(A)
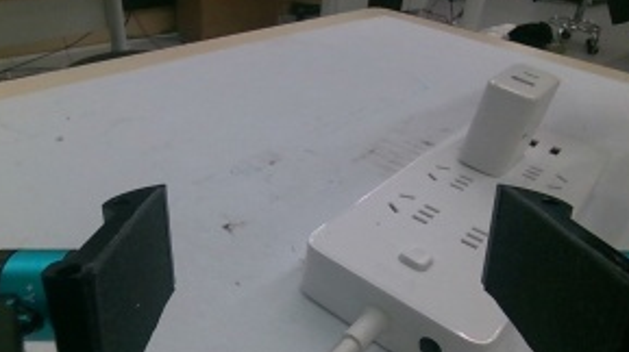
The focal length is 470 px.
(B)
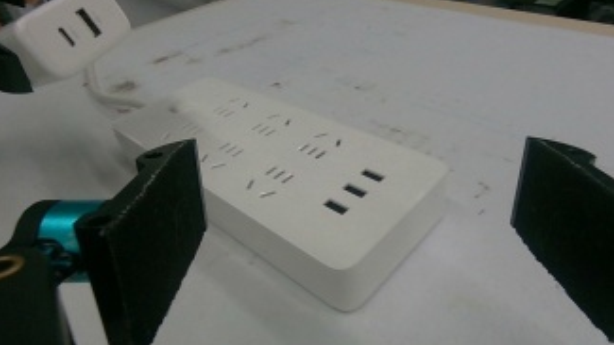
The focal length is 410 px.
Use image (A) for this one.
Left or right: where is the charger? Right.
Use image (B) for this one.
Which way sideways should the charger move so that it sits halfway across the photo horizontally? Right.
